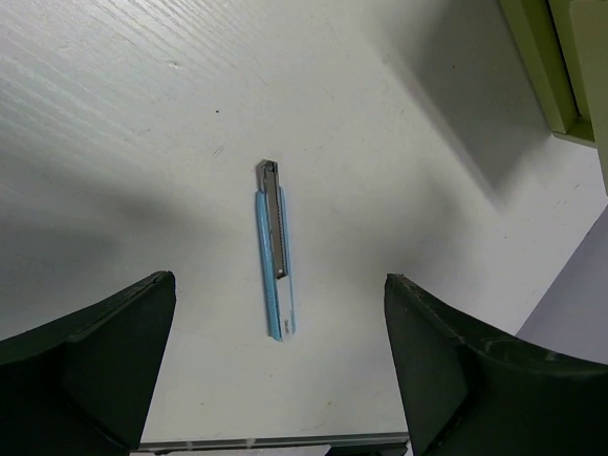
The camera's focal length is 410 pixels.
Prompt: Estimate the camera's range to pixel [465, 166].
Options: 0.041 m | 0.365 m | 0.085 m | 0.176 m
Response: 0.365 m

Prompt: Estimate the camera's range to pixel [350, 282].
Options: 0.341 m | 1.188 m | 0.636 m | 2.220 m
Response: 0.341 m

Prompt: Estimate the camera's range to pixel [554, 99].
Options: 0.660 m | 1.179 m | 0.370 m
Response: 0.370 m

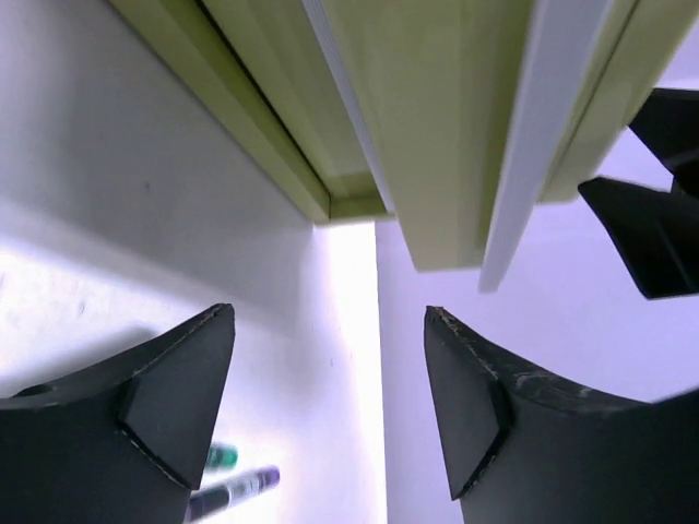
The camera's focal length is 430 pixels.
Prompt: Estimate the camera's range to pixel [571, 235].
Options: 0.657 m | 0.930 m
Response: 0.657 m

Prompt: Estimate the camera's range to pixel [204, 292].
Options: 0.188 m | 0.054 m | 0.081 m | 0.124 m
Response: 0.188 m

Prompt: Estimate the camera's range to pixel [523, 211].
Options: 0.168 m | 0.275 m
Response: 0.168 m

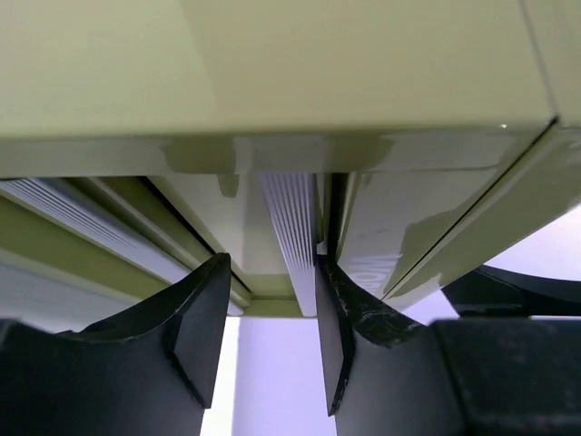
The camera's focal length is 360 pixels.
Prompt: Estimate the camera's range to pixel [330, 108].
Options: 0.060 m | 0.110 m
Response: 0.060 m

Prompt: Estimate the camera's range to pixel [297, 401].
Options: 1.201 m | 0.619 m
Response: 0.619 m

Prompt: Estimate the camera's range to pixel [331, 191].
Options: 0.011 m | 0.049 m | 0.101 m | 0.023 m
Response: 0.101 m

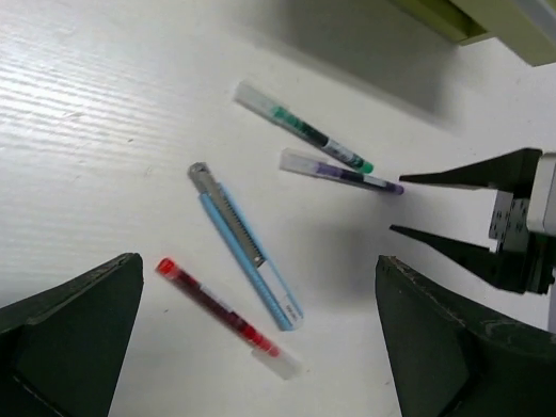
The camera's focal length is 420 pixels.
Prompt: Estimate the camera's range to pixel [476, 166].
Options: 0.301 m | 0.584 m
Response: 0.301 m

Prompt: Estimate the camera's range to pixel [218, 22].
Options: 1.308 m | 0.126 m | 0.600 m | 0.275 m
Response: 0.275 m

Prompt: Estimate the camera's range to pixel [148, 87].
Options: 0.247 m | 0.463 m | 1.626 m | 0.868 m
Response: 0.247 m

